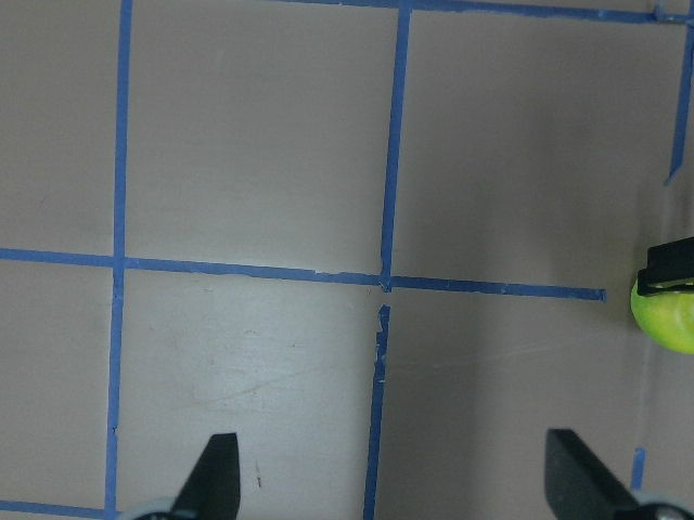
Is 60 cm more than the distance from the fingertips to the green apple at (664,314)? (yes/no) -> Yes.
